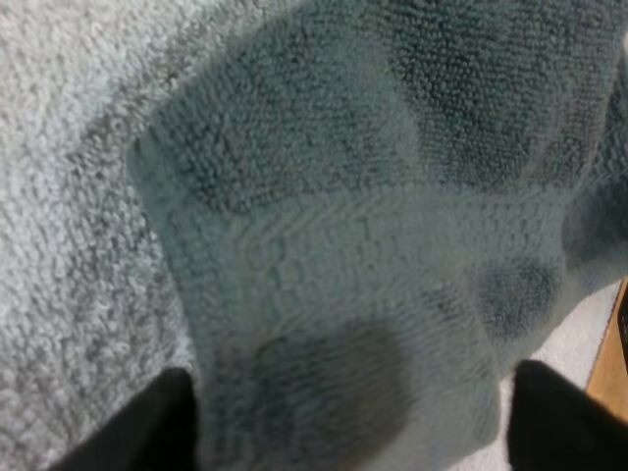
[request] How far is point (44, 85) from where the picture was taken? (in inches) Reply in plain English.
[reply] Around 4.1 inches.
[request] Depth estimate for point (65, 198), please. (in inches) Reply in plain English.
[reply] Looks like 4.3 inches.
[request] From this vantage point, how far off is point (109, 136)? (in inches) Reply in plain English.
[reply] 4.5 inches from the camera.
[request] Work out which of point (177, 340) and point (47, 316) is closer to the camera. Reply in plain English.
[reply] Point (47, 316), it seems.
